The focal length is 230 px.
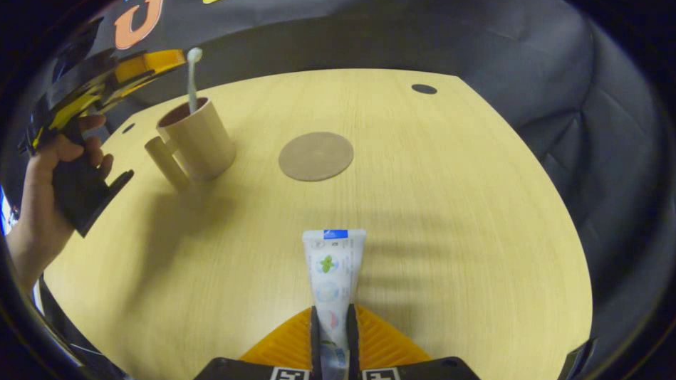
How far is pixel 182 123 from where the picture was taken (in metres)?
0.188

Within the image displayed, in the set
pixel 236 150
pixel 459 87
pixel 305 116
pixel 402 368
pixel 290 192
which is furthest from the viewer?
pixel 459 87

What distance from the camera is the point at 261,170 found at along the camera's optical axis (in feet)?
0.845

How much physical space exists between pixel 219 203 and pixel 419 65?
0.564 meters

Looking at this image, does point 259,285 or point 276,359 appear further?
point 259,285

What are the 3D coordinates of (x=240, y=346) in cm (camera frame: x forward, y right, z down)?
(12.6, -7.8, 13.6)

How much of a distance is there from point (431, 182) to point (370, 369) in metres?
0.212

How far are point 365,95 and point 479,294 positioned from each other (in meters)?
0.378

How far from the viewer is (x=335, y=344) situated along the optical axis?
0.105m

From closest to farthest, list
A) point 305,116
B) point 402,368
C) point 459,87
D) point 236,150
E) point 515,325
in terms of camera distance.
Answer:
point 402,368 < point 515,325 < point 236,150 < point 305,116 < point 459,87

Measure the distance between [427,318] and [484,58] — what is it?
2.107 feet

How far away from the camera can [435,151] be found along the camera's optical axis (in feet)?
0.876

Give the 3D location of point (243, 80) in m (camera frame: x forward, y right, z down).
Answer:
(0.519, -0.254, -0.345)

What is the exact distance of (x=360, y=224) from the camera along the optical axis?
0.201m

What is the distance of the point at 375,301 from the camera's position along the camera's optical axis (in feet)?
0.499

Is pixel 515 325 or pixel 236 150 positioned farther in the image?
pixel 236 150

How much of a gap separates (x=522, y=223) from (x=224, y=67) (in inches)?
28.32

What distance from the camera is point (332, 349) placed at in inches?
4.01

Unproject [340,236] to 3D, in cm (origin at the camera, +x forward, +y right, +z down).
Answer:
(14.1, 0.2, 3.3)

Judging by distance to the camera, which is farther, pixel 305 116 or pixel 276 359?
pixel 305 116

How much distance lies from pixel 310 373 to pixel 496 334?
16.5 cm

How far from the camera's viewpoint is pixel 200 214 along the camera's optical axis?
0.218m

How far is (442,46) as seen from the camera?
41.4 cm
